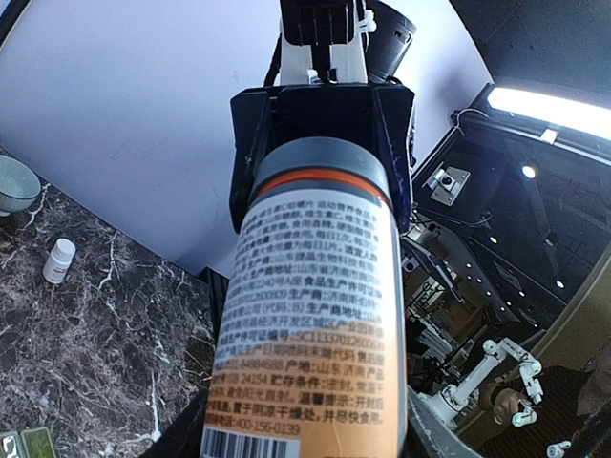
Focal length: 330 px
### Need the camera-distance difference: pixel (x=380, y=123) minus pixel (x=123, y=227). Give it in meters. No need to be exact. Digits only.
-0.53

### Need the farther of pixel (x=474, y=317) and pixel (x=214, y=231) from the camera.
pixel (x=474, y=317)

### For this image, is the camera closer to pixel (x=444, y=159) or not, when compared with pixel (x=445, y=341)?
Yes

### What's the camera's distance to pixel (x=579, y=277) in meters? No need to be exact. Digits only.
3.33

